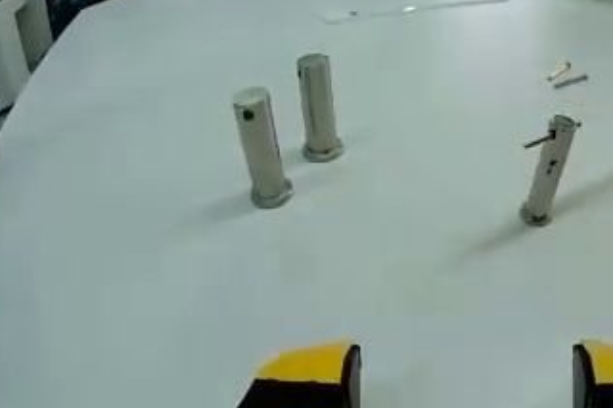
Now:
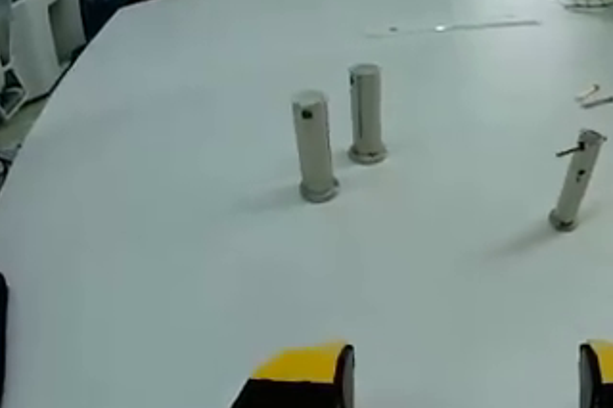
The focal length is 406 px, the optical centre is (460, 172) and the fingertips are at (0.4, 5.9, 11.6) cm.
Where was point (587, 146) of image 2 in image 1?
[558, 134]
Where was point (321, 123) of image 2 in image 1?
[265, 123]
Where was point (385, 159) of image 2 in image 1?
[342, 155]
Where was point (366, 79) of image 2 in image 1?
[315, 71]
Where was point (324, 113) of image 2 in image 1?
[268, 112]
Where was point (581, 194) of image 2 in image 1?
[554, 186]
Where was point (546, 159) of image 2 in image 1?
[515, 149]
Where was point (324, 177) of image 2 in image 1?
[275, 180]
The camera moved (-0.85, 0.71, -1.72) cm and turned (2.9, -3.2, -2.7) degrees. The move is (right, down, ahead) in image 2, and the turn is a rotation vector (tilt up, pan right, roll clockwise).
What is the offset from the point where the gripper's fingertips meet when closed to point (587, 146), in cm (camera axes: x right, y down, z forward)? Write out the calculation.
In image 1: (558, 134)
Lens distortion: small
Corrected for the turn = (558, 134) rotated by (-2.9, 3.2, 2.7) degrees = (583, 159)
Parallax in y = 159 − 146 = 13 px
Pixels from centre = 159 − 172 = -13 px
Depth = (focal length × move down − pixels from centre × move ahead) / parallax = (406 × 0.71 − (-13) × (-1.72)) / 13 = (288.26 − 22.36) / 13 = 265.9 / 13 = 20.5 cm
Right of the camera ≈ 6.6 cm
Down from the camera ≈ -1.3 cm
Offset = (right, down, depth) − fingertips = (6.6, -1.3, 20.5) − (0.4, 5.9, 11.6) = (6.2, -7.2, 8.9) cm
Would closing now pinch that exact spot? no
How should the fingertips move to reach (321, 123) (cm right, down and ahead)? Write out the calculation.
In image 1: (265, 123)
Lens distortion: too large to triangulate
Estimated depth ≈ 21.1 cm
Right of the camera ≈ -7.6 cm
Down from the camera ≈ -2.7 cm
Offset = (right, down, depth) − fingertips = (-7.6, -2.7, 21.1) − (0.4, 5.9, 11.6) = (-8.0, -8.6, 9.5) cm
Would closing now pinch that exact spot? no
